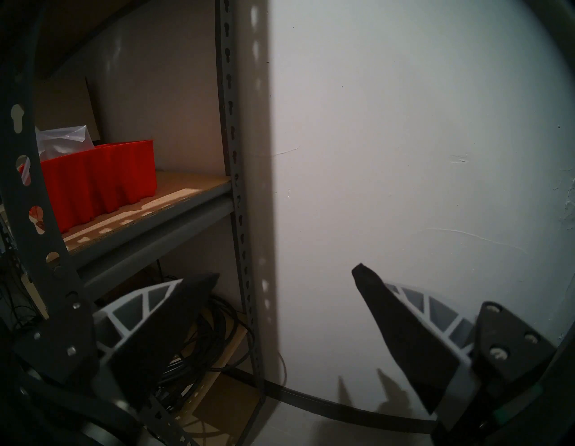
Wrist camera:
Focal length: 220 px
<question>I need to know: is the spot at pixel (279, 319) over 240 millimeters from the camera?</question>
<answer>Yes.</answer>
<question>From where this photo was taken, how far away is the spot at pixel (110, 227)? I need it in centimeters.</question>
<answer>20.9 centimeters.</answer>
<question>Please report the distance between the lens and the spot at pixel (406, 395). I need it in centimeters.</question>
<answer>47.3 centimeters.</answer>
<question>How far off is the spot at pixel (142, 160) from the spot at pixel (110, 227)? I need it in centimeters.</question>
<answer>9.7 centimeters.</answer>
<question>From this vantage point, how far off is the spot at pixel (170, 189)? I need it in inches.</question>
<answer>12.9 inches.</answer>
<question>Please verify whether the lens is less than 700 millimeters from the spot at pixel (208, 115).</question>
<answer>Yes.</answer>
